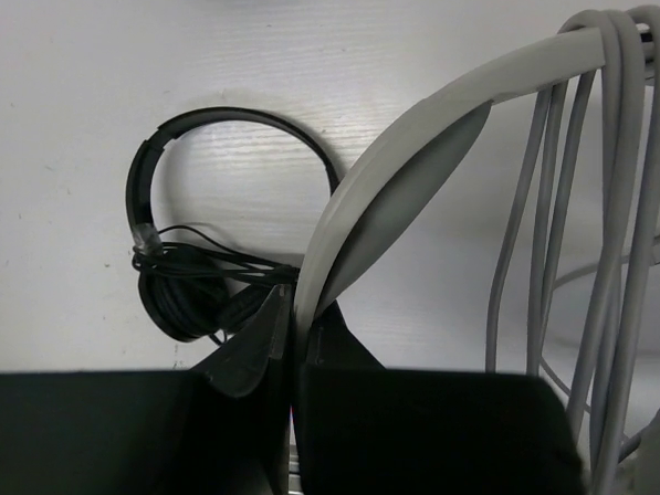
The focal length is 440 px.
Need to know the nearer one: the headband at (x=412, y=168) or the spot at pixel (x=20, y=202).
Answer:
The headband at (x=412, y=168)
